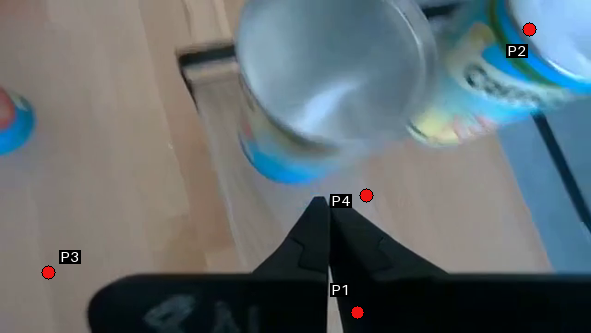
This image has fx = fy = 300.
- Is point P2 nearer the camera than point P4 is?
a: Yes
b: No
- a
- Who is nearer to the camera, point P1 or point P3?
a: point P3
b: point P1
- b
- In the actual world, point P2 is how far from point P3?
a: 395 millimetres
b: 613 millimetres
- a
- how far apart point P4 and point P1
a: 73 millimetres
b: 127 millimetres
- b
